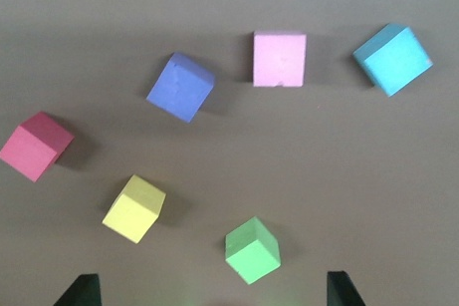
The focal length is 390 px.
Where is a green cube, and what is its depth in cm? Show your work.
Location: (252, 252)
Opposite edges: (237, 228), (266, 274)
Apparent span = √((266 − 237)² + (274 − 228)²) = 54 px
Real span ≈ 8.0 cm
Depth = focal length × real span / apparent span = 390 × 8.0 / 54 = 57.8 cm
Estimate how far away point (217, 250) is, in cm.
63.3
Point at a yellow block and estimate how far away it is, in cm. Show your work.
Location: (134, 210)
Opposite edges: (120, 234), (151, 185)
Apparent span = √((151 − 120)² + (234 − 185)²) = 58 px
Real span ≈ 8.1 cm
Depth = focal length × real span / apparent span = 390 × 8.1 / 58 = 54.5 cm
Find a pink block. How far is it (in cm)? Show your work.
Location: (37, 143)
Opposite edges: (17, 169), (54, 121)
Apparent span = √((54 − 17)² + (169 − 121)²) = 61 px
Real span ≈ 8.1 cm
Depth = focal length × real span / apparent span = 390 × 8.1 / 61 = 51.8 cm
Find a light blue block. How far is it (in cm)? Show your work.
Location: (393, 58)
Opposite edges: (376, 35), (410, 81)
Apparent span = √((410 − 376)² + (81 − 35)²) = 57 px
Real span ≈ 7.1 cm
Depth = focal length × real span / apparent span = 390 × 7.1 / 57 = 48.6 cm
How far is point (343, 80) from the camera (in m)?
0.525
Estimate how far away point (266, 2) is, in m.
0.491
